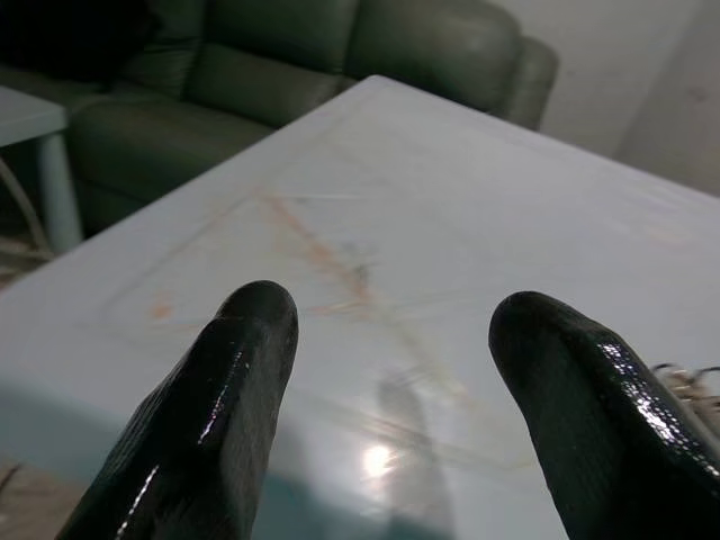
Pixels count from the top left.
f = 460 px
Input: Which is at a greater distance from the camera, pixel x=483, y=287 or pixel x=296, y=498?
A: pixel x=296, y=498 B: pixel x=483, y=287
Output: B
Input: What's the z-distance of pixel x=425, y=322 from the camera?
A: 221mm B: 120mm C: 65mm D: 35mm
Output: A
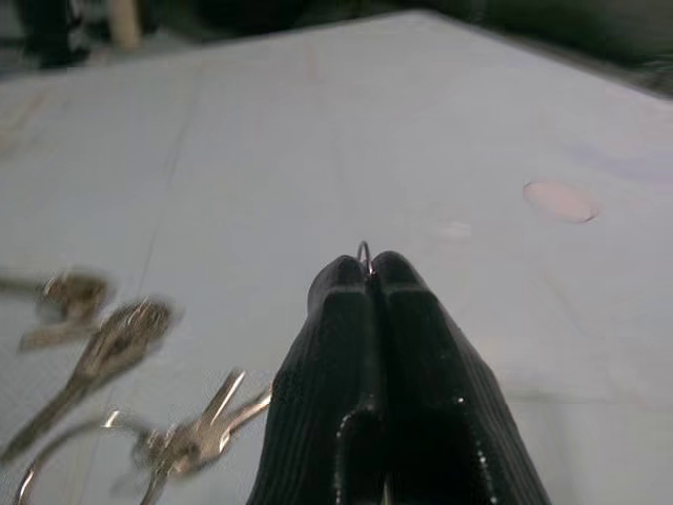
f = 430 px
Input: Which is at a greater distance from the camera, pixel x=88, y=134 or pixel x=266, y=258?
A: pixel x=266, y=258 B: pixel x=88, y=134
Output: B
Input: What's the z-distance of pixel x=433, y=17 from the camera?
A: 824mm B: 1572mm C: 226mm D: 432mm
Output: A
